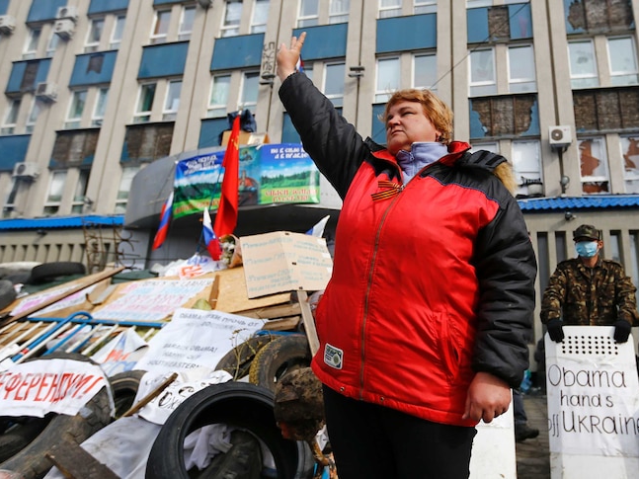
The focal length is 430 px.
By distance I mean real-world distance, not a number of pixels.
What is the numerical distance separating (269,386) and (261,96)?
1397cm

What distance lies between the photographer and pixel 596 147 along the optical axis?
11921mm

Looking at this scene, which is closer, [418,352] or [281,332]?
[418,352]

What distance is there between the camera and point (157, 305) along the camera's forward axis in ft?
23.3

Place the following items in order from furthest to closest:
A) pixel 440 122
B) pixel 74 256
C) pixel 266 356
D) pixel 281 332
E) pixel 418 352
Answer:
pixel 74 256, pixel 281 332, pixel 266 356, pixel 440 122, pixel 418 352

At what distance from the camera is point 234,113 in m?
14.0

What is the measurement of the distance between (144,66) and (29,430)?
17.7m

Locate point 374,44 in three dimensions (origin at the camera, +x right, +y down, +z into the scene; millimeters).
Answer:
(2038, -7083, 15472)

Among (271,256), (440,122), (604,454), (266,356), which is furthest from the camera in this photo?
(271,256)

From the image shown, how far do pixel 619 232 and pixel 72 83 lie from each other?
70.4 ft

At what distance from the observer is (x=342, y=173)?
1.93 m

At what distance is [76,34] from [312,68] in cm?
1181

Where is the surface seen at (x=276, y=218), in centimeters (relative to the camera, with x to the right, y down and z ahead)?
(-129, -63, 1320)

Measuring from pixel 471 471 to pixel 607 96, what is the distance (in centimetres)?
1313

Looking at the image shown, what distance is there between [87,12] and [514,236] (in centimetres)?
2442

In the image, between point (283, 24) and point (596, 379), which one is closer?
point (596, 379)

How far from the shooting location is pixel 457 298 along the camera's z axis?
1419mm

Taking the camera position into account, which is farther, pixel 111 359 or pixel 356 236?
pixel 111 359

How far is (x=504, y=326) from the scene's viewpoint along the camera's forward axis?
134 cm

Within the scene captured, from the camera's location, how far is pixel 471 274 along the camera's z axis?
1452 millimetres

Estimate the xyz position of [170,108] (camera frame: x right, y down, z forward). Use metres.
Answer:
(-5.85, -5.21, 17.60)

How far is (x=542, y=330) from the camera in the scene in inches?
395

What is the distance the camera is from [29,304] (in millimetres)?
8120
